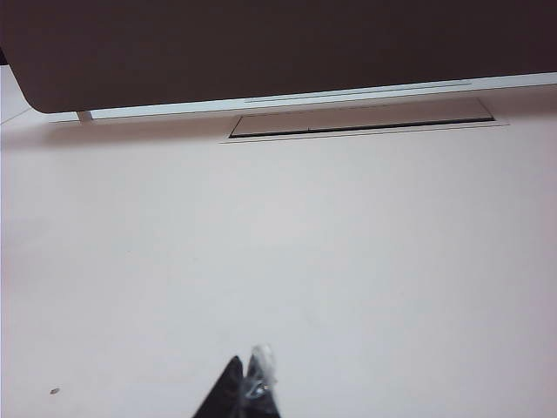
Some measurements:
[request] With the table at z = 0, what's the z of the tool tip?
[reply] approx. 13.9 centimeters
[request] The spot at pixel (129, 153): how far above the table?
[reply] approx. 0.0 centimeters
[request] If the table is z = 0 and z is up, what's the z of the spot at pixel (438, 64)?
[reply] approx. 4.9 centimeters
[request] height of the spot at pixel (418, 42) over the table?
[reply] approx. 8.4 centimeters
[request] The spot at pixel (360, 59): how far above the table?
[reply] approx. 6.7 centimeters
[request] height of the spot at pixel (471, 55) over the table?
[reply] approx. 5.8 centimeters
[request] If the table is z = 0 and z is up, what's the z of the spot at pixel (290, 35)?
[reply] approx. 11.2 centimeters
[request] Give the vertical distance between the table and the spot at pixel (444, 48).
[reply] approx. 7.1 centimeters
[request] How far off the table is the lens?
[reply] approx. 22.0 centimeters
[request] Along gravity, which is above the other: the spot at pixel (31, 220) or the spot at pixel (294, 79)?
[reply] the spot at pixel (294, 79)
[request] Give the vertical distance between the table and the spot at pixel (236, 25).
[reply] approx. 13.6 centimeters
